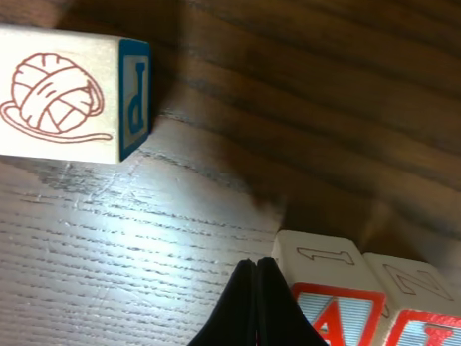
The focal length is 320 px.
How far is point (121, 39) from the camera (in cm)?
7.2
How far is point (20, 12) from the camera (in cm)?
9.3
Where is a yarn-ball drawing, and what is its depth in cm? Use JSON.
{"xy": [62, 92], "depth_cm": 7.2}
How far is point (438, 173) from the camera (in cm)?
11.5
